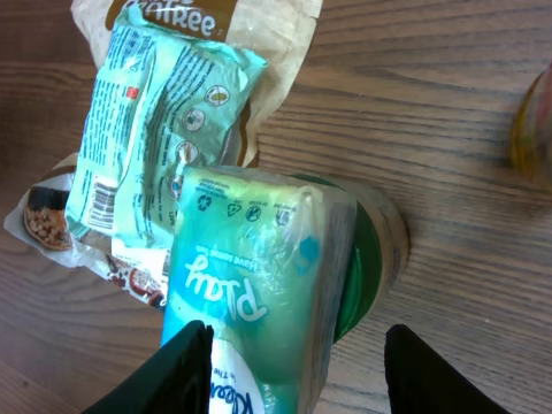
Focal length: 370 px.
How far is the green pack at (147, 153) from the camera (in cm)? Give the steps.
True size: about 11.0 cm
Edge pixels: (114, 236), (193, 38)
Size in the image = sqrt((193 - 114)^2 + (236 - 38)^2) = 213 px
Distance = focal length * true size / size in the image = 370 * 11.0 / 213 = 19.1 cm
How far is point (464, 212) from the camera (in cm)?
18.2
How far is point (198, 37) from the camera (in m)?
0.199
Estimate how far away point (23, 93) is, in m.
0.332
